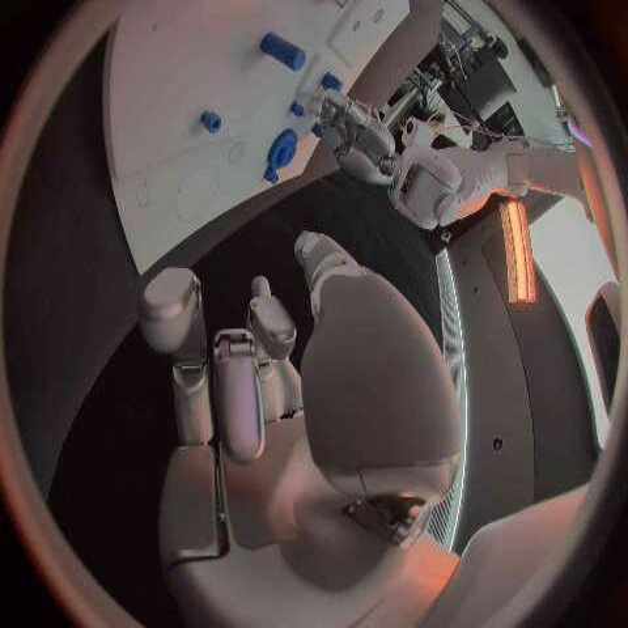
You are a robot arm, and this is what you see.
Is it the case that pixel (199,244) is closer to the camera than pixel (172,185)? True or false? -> false
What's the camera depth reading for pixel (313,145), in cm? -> 32.7 cm
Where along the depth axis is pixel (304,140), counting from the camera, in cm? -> 27.8 cm
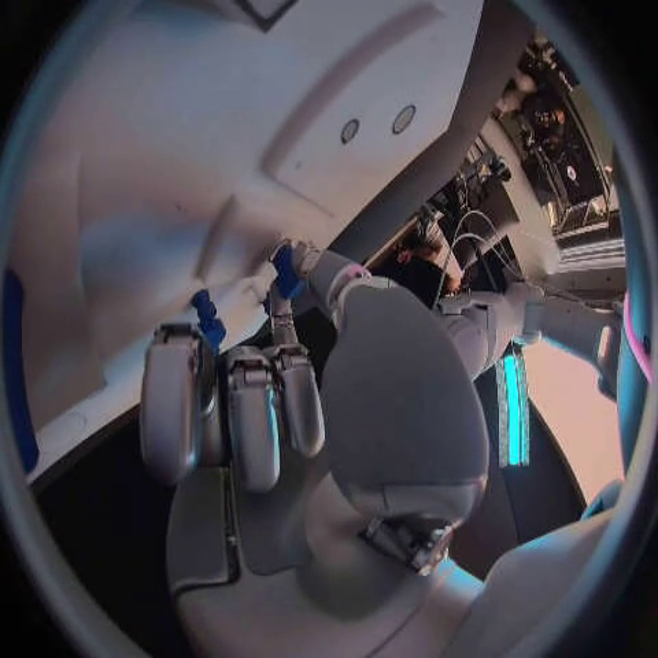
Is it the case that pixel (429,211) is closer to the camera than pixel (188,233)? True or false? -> false
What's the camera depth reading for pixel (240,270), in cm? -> 12.5 cm
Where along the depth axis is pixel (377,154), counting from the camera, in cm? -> 11.2 cm
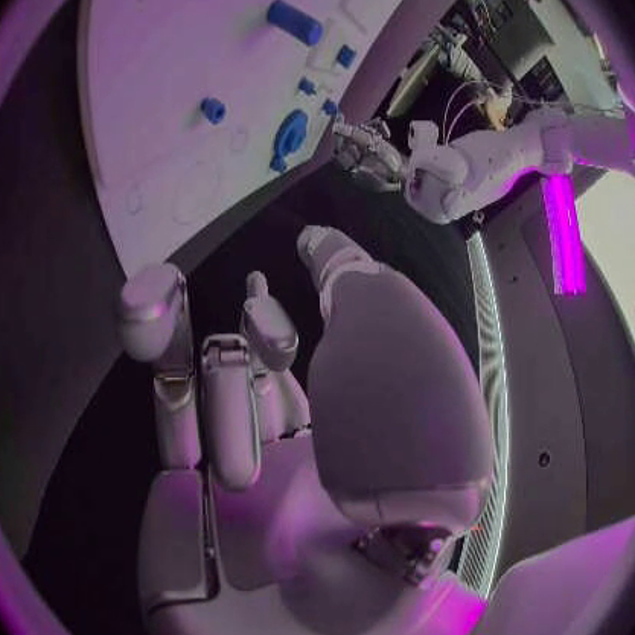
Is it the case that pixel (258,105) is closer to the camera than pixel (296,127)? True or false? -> true
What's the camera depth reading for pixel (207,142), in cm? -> 13.6 cm
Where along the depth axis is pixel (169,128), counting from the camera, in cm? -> 8.9 cm
